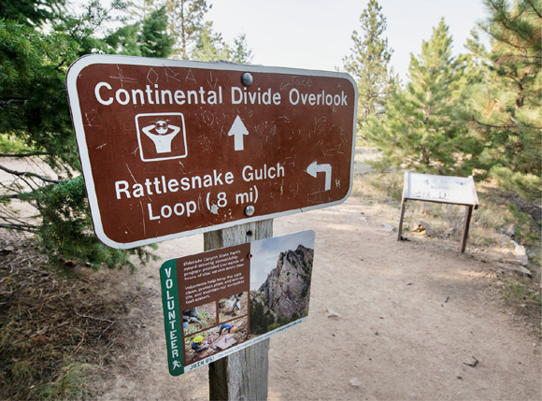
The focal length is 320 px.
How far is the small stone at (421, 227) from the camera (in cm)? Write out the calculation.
Edges: (413, 225), (431, 229)
Actual size ≈ 36.8 cm
Size in pixels = √((431 − 413)² + (229 − 225)²) = 18 px
Depth = focal length × actual size ÷ size in pixels = 320 × 36.8 ÷ 18 = 654.2 cm
